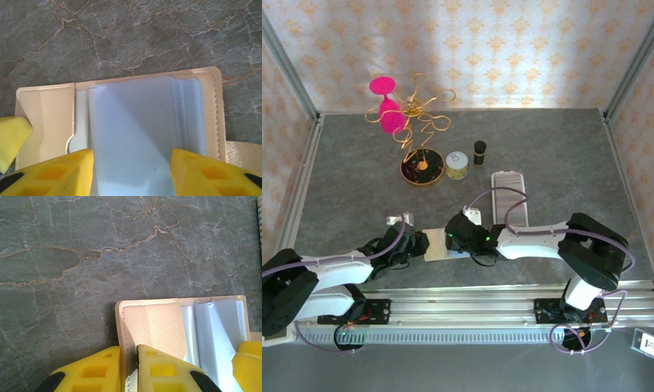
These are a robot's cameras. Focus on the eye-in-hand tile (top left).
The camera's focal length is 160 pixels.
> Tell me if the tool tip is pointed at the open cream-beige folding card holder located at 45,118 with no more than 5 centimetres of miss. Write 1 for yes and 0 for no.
0
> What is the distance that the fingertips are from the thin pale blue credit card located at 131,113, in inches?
About 1.0 inches from the thin pale blue credit card located at 131,113.
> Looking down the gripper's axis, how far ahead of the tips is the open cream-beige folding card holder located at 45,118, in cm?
Approximately 4.1 centimetres.
